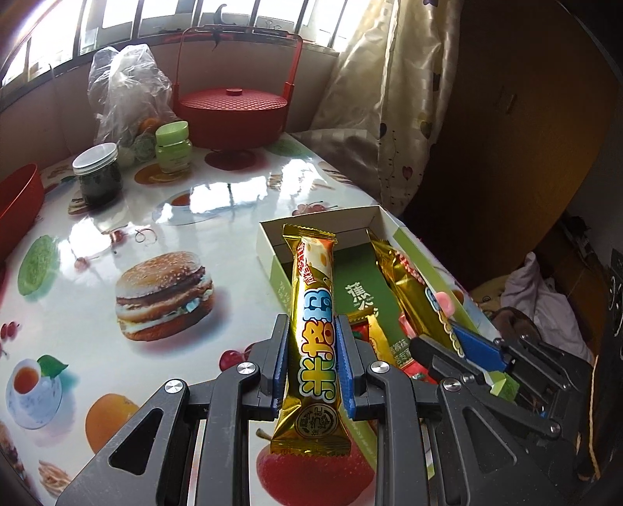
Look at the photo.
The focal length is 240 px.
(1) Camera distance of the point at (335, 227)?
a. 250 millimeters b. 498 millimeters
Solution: a
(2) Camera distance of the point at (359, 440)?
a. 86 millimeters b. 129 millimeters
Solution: b
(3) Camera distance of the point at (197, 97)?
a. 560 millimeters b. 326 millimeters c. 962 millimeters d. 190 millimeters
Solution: b
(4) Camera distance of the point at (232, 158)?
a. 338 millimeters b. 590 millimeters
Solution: a
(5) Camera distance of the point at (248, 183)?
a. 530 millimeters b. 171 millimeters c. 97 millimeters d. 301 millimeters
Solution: d
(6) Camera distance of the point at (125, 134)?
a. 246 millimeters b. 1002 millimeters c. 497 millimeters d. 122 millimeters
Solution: a
